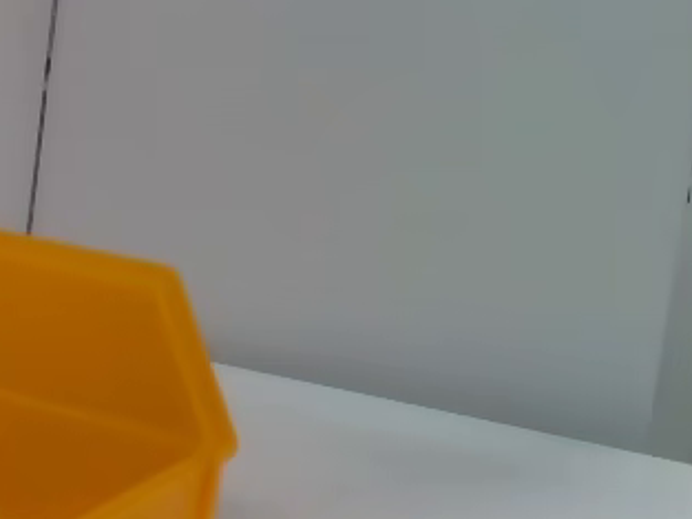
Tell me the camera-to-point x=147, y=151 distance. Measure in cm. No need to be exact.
82

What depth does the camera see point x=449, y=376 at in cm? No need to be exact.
80

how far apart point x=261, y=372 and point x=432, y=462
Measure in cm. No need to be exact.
17

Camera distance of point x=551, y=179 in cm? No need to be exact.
77

